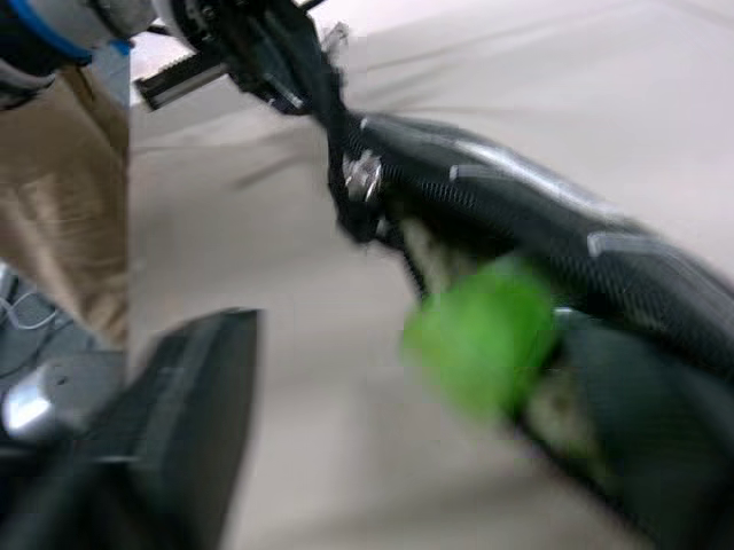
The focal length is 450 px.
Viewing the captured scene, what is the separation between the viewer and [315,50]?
0.174 meters

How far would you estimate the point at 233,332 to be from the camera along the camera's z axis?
0.259 feet

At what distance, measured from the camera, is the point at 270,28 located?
18.9 cm

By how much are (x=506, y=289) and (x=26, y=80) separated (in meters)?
0.327

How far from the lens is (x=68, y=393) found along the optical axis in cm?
34.9

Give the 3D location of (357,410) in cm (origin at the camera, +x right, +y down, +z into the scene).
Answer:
(-0.2, 4.8, 16.0)

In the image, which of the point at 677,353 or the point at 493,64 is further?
the point at 493,64

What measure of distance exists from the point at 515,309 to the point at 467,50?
11.12 inches

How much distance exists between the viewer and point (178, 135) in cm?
33.7

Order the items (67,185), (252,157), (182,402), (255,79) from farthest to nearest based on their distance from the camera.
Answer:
(67,185)
(252,157)
(255,79)
(182,402)

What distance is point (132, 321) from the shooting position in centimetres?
23.6

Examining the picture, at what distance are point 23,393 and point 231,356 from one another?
0.369m

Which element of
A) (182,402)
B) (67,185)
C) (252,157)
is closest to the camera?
(182,402)

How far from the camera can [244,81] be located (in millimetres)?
205

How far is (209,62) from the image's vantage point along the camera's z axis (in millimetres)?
208

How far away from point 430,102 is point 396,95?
0.026 meters

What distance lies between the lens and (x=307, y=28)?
0.181 m

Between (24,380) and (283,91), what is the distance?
1.093 feet

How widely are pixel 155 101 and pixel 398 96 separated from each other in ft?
0.521

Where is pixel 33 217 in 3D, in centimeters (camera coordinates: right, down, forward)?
(-47.0, -8.3, 63.9)

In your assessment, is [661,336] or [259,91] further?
[259,91]

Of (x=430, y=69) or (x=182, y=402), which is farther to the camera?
(x=430, y=69)

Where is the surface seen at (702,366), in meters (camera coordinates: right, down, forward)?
(0.054, 0.014, 0.071)
